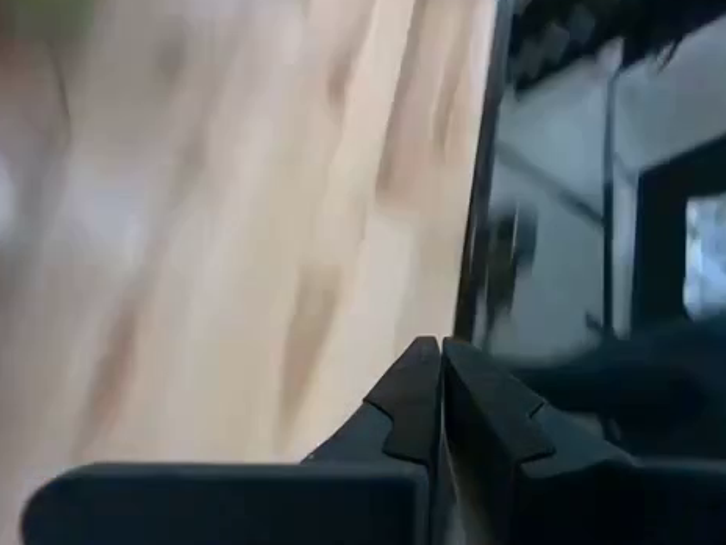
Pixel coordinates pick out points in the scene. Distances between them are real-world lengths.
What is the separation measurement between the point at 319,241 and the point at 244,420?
12.9 centimetres

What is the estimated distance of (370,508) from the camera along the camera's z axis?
3.4cm

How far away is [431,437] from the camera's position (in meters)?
0.065

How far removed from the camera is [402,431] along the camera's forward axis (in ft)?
0.214

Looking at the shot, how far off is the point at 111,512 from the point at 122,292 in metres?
0.274

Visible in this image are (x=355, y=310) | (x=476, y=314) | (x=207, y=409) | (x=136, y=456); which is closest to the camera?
(x=136, y=456)

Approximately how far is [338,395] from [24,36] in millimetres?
274

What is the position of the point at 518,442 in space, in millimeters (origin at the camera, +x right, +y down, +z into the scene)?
(19, 21, 62)

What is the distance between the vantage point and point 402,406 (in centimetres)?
7.2

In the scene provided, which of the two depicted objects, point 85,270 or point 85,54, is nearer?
point 85,270

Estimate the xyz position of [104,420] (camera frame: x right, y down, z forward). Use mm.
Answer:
(-131, 75, 265)

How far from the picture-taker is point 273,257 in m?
0.338

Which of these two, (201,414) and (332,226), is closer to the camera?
(201,414)

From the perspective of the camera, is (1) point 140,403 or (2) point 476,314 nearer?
(1) point 140,403

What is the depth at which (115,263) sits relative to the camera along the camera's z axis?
0.937 ft

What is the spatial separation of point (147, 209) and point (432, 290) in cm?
21.4

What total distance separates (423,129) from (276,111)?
0.139 m

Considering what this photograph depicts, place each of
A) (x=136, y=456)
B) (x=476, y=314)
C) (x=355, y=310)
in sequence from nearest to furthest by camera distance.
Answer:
(x=136, y=456)
(x=355, y=310)
(x=476, y=314)

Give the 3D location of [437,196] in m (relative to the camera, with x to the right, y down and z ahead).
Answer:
(0.064, -0.065, 0.433)

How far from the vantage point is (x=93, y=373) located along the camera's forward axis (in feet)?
0.879

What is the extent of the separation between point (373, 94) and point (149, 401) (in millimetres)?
287

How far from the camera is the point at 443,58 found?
0.482 m

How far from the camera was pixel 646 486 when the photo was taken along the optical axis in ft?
0.111
